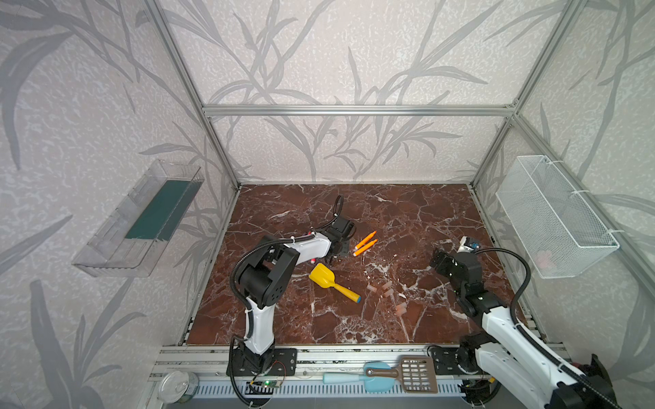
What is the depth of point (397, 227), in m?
1.078
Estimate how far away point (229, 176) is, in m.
1.181
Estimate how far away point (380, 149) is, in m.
1.143
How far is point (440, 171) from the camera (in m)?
1.243
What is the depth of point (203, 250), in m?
1.010
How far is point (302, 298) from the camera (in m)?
0.881
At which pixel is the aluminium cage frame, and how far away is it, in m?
(234, 180), 1.235 m
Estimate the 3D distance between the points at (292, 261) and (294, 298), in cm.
41.8
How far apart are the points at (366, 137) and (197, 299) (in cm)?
92.1
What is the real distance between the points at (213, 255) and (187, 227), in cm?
17.9
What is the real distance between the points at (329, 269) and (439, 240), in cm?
46.9
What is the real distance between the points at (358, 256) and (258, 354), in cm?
48.0
